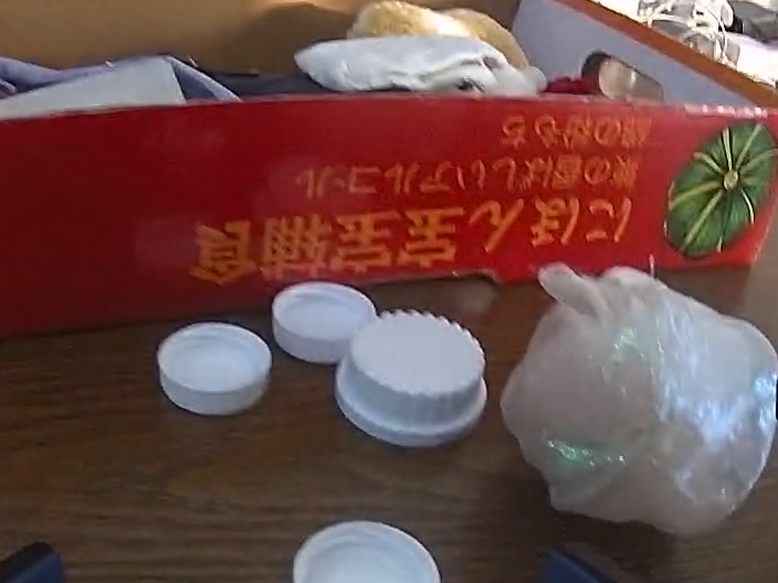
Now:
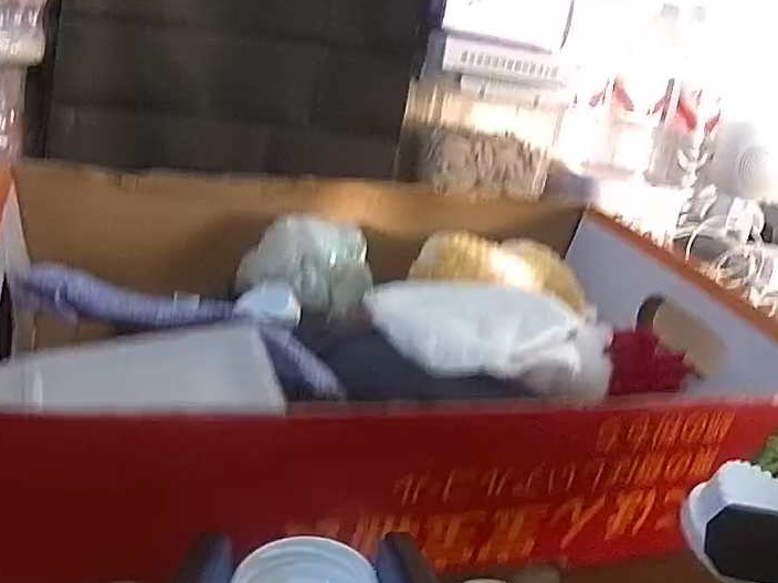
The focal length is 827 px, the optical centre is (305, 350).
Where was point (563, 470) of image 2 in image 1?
[472, 166]
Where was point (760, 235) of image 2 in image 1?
[731, 27]
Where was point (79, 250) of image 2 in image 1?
[25, 46]
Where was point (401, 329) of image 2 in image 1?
[318, 62]
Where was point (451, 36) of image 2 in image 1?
out of view
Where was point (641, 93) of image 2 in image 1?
out of view
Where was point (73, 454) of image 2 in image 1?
out of view
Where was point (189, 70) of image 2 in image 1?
out of view
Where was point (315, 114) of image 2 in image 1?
out of view
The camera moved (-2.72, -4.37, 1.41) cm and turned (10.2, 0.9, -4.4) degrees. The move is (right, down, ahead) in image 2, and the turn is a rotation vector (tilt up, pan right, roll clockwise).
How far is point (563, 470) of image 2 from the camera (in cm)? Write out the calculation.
Same point in image 1: (472, 166)
Lens distortion: too large to triangulate
Depth by eye ≈ 23.6 cm
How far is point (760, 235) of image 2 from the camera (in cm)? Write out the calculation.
Same point in image 1: (731, 27)
Lens distortion: too large to triangulate
Depth by eye ≈ 73.1 cm
